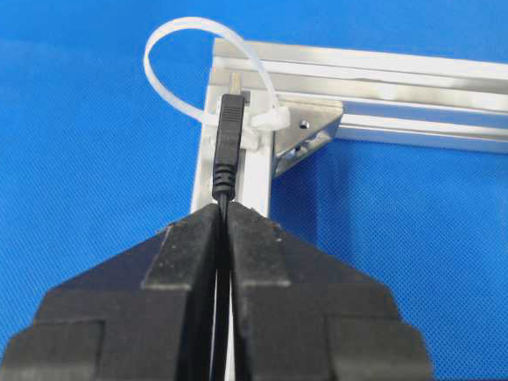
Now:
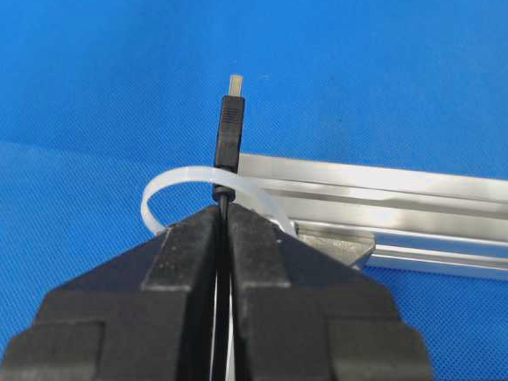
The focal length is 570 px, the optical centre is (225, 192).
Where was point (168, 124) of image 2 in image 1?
hidden
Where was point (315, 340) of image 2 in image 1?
on the gripper
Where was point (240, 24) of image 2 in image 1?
out of view
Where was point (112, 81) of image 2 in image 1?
out of view
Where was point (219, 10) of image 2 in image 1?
out of view
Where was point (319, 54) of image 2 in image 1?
out of view
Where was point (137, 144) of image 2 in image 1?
[138, 47]
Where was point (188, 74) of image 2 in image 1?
out of view
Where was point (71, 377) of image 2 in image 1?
on the gripper
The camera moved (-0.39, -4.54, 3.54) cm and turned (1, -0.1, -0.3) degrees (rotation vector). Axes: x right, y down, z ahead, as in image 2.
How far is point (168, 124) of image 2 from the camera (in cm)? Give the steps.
Match in image 1: hidden, so can't triangulate
Depth by eye ≈ 24.7 cm
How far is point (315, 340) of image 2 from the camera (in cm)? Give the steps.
Match in image 1: it moves with the camera, so can't triangulate
Depth by eye ≈ 7.9 cm
